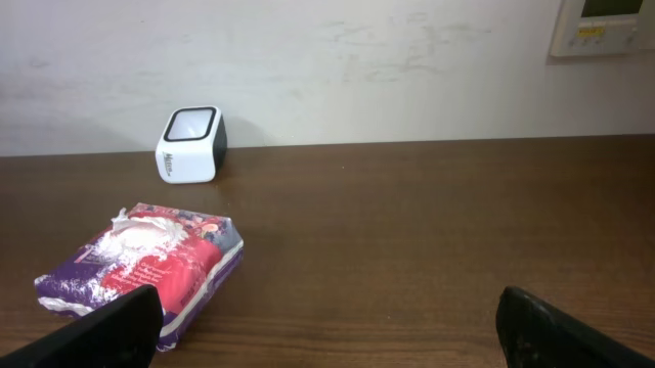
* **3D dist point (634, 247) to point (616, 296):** 9 centimeters
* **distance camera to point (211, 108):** 56 centimeters
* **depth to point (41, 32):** 56 centimeters
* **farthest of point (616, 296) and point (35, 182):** point (35, 182)
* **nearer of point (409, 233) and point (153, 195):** point (409, 233)
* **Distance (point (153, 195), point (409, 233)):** 38 centimeters
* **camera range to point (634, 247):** 35 centimeters
